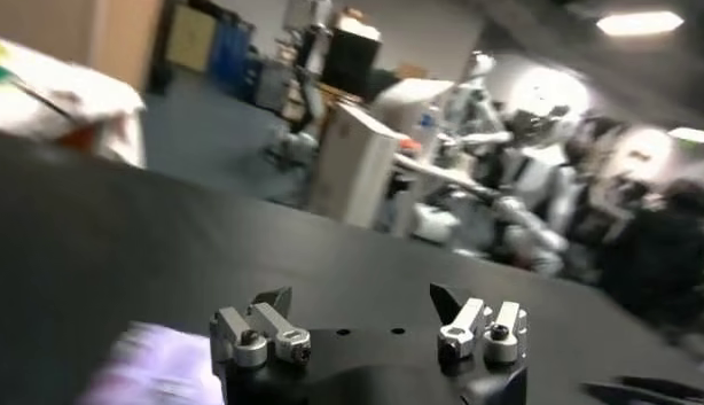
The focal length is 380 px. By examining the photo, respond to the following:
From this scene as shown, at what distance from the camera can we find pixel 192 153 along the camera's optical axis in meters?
3.10

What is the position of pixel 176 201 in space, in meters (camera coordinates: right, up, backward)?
(-0.245, 0.002, -0.520)

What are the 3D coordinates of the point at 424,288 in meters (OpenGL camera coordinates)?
(0.106, -0.125, -0.551)

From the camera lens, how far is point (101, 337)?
284 millimetres

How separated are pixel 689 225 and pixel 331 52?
2.31 metres

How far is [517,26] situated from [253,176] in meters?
5.60

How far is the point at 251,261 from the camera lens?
45.4 centimetres

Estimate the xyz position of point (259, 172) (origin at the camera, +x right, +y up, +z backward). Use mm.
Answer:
(-799, 257, -3257)

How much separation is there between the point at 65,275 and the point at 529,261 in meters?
2.19

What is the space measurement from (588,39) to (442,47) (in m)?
2.28

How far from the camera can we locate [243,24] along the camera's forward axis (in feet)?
22.87

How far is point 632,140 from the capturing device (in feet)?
18.93

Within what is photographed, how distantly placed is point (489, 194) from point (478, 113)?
123.9 cm

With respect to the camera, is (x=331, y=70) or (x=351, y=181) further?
(x=331, y=70)

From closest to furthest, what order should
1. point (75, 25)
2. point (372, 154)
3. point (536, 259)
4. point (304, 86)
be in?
point (372, 154) < point (75, 25) < point (536, 259) < point (304, 86)

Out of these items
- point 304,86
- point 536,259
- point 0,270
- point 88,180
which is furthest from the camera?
point 304,86

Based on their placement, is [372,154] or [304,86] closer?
[372,154]

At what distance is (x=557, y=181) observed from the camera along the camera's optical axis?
1.88 m

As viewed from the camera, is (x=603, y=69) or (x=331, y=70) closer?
(x=331, y=70)

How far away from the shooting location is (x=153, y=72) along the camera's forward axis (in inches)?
178.05

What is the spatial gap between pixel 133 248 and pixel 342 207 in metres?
1.11

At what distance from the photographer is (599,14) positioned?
572.7 centimetres

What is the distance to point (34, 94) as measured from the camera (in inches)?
27.59
